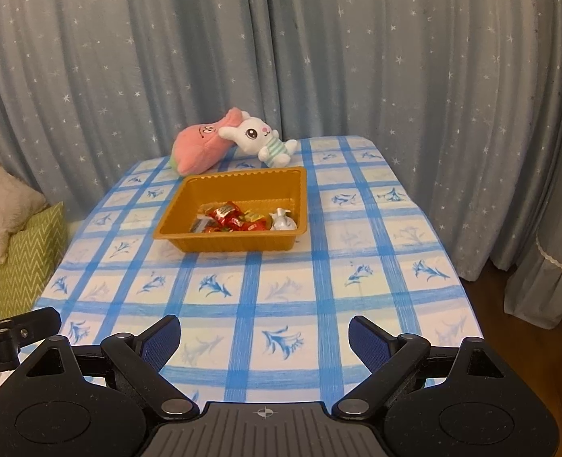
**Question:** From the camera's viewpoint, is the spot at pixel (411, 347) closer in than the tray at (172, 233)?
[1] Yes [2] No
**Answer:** [1]

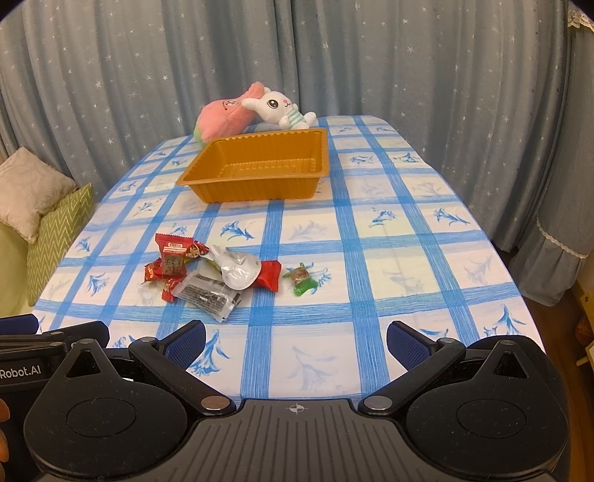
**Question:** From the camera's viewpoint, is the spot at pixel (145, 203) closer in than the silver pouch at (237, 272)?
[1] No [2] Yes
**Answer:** [1]

